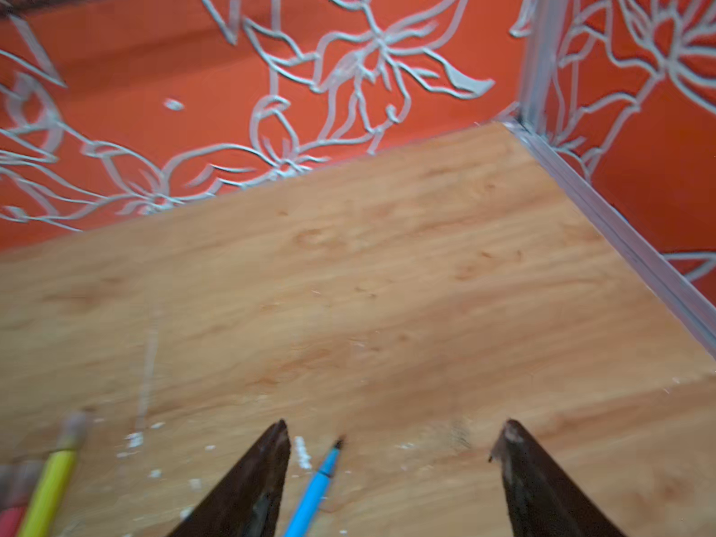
1. From which side of the photo should a sideways-moving cover start so that the slim blue marker pen at 300,523 stays visible longer than the yellow pen at 46,499, right or left?
left
2. If the image were spun half a turn in its own plane, would the yellow pen at 46,499 lie to the left or right of the slim blue marker pen at 300,523?
right
